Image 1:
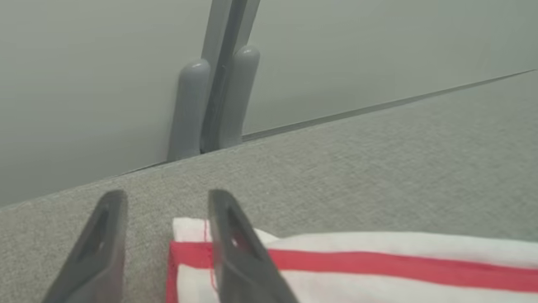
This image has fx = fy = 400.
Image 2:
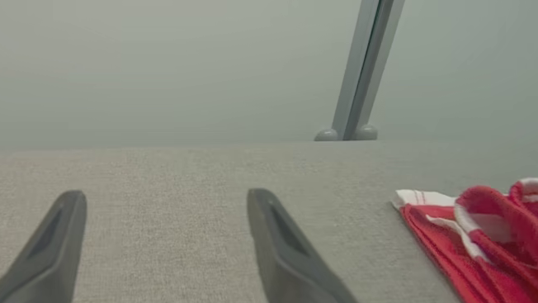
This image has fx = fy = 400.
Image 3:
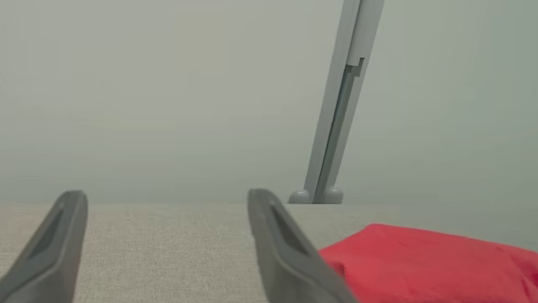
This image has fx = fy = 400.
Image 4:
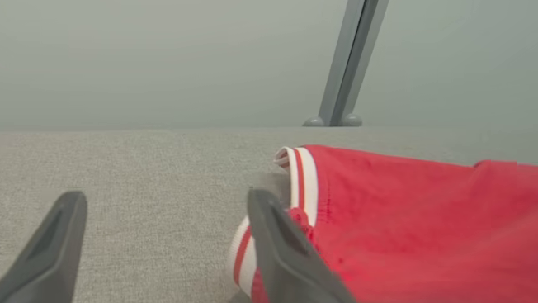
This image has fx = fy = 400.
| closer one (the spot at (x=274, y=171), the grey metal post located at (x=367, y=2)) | The spot at (x=274, y=171). |
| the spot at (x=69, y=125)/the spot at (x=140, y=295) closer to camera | The spot at (x=140, y=295). |
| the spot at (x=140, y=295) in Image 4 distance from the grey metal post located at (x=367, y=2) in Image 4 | 62.2cm. |
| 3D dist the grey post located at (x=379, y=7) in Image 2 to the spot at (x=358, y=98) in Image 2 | 15.0cm. |
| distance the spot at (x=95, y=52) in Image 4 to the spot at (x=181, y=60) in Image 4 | 13.2cm. |
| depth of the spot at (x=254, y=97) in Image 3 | 74.6cm. |
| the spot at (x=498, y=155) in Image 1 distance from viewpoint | 24.6cm. |
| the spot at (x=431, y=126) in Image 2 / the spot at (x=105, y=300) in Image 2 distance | 73.5cm. |
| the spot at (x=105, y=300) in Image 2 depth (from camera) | 19.8cm. |
